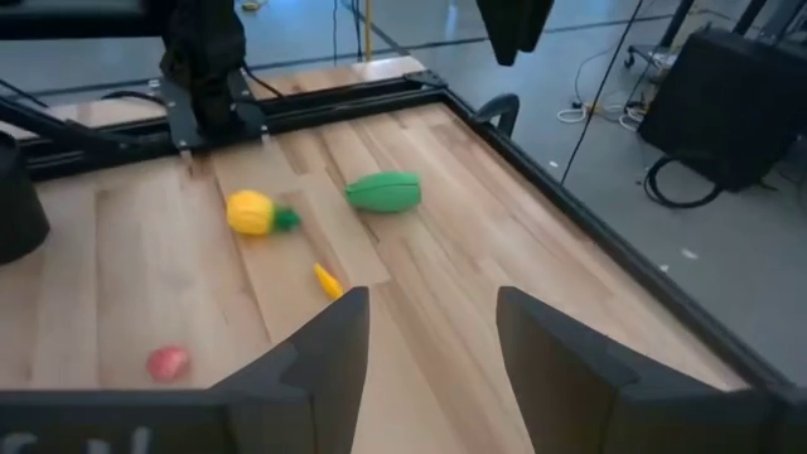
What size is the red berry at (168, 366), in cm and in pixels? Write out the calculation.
Physical span: about 2.9 cm
Endpoints: (166, 346), (170, 381)
Span in the image = sqrt((170 - 166)^2 + (381 - 346)^2) = 35 px
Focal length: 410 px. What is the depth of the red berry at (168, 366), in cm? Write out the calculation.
Distance from the camera = focal length * physical span / span in the image = 410 * 2.9 / 35 = 34.0 cm
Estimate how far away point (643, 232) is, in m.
1.782
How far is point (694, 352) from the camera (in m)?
0.405
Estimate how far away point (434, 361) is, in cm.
37.5
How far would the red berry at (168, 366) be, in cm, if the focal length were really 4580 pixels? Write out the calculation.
Distance from the camera = focal length * physical span / span in the image = 4580 * 2.9 / 35 = 379.5 cm
